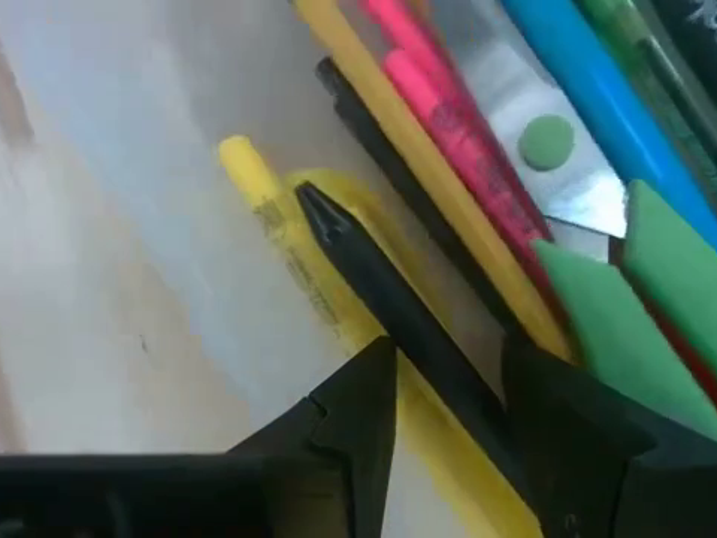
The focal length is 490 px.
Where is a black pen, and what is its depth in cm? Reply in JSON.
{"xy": [356, 256], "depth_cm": 10.7}
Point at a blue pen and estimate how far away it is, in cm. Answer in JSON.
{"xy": [551, 24], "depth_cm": 10.0}
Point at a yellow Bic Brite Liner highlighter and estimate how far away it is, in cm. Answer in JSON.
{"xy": [486, 502], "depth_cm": 12.3}
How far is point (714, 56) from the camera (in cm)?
10.7
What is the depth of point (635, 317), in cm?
9.6
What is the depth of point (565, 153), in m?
0.106
